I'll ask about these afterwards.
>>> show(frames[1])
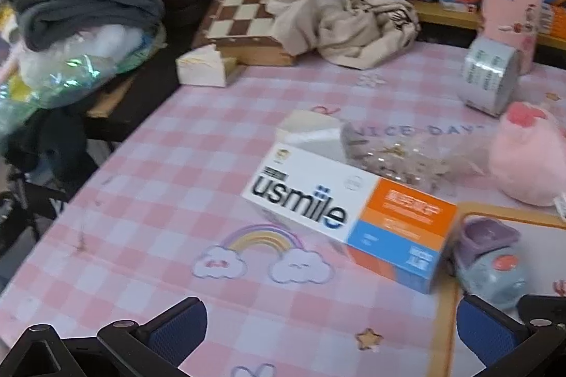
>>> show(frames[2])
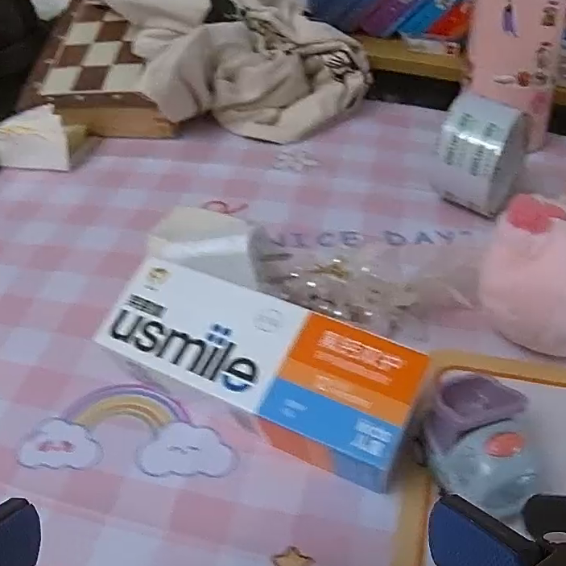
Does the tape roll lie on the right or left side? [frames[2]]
right

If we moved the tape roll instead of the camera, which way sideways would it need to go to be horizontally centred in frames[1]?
left

